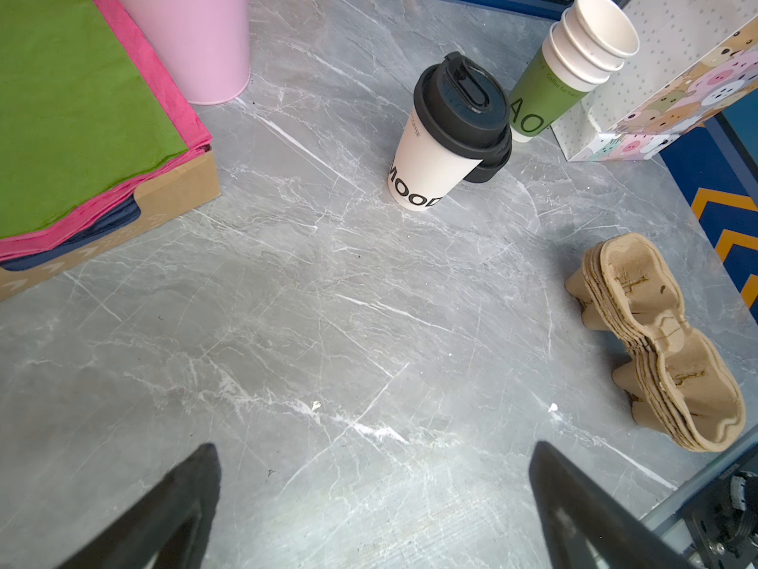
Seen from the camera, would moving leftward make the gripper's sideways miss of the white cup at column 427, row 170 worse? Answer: yes
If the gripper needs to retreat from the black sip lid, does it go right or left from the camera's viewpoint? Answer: left
